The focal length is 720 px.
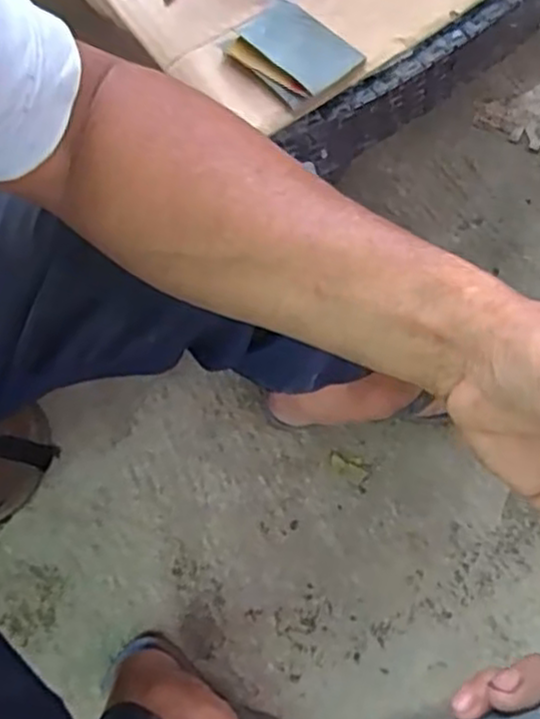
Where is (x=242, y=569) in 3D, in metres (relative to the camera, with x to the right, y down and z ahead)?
(-0.020, 0.224, 0.838)

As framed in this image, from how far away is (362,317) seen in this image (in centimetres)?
30.3

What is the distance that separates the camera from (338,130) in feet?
1.46

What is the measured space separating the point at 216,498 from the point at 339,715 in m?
0.26

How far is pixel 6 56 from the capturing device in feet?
0.95

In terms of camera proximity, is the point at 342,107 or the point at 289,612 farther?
the point at 289,612

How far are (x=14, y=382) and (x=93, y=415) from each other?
427mm

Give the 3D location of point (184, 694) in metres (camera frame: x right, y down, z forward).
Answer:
(-0.070, 0.309, 0.745)

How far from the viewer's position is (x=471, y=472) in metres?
0.81

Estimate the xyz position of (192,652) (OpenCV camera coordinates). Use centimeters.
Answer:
(-7.0, 30.1, 82.6)

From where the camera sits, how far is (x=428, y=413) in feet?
2.68

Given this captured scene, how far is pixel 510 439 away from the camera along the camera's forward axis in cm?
28.3

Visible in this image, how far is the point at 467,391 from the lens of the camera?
284mm

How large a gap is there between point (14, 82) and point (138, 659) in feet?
2.08

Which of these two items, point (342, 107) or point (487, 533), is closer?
point (342, 107)

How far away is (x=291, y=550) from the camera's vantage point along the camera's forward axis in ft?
2.72

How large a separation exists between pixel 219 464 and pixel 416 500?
0.23 metres

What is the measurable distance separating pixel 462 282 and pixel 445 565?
1.906 feet

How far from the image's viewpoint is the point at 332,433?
84.7 centimetres

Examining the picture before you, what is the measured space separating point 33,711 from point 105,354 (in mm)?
205
